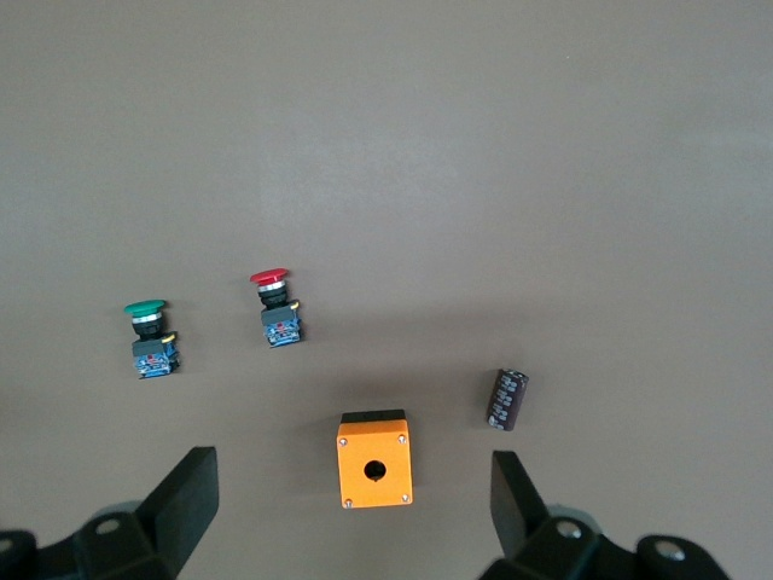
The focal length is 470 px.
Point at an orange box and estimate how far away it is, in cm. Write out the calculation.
Position in the image: (375, 440)
Endpoints: (371, 411), (377, 505)
Size in pixels = √((377 − 371)² + (505 − 411)²) = 94 px
Physical size ≈ 9.6 cm
Depth = focal length × physical size ÷ size in pixels = 470 × 9.6 ÷ 94 = 48.0 cm
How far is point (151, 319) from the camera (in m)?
0.481
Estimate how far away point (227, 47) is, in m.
0.475
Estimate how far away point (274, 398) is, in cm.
52.3
